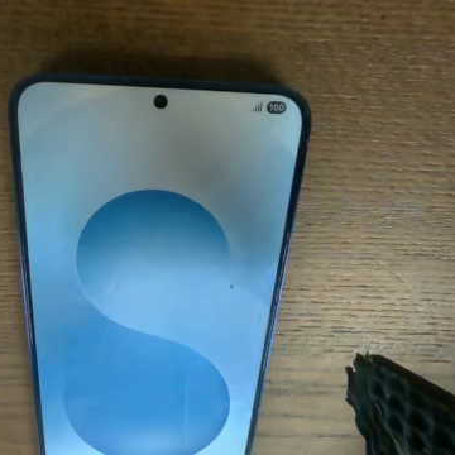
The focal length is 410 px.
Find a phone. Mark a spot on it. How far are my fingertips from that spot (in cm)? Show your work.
Where the fingertips would meet: at (166, 373), depth ≈ 9.5 cm
Phone: at (159, 162), depth ≈ 10.7 cm
Ahead = object depth - fingertip depth = 10.7 - 9.5 = 1.2 cm
Right of the fingertips ≈ -0.2 cm
Down from the fingertips ≈ -5.1 cm
Total distance = sqrt(ahead^2 + right^2 + down^2) = sqrt(1.2^2 + (-0.2)^2 + (-5.1)^2) = 5.2 cm
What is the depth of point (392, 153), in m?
0.12
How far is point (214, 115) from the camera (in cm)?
10.3
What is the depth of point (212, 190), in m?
0.11
